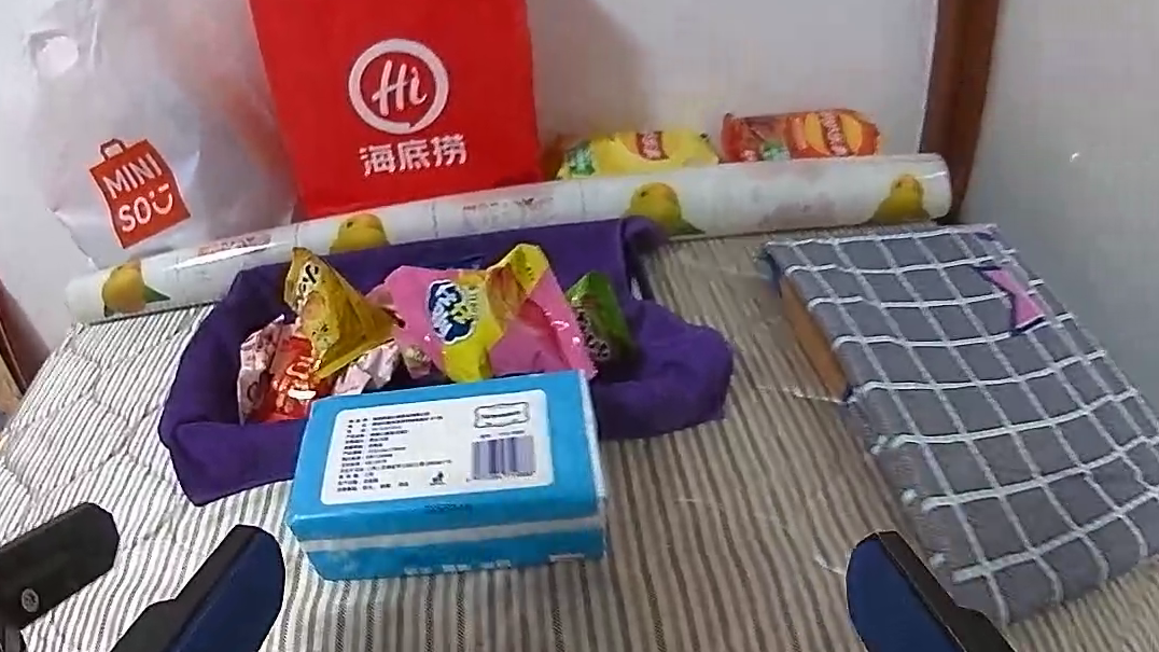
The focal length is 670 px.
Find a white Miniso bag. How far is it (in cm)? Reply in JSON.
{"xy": [137, 93], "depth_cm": 44.4}
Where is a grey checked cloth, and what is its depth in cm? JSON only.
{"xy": [1029, 462], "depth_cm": 31.9}
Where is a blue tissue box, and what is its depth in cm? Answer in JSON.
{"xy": [455, 476], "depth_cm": 30.7}
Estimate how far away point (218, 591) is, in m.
0.085
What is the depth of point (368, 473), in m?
0.311
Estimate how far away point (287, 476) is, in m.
0.386
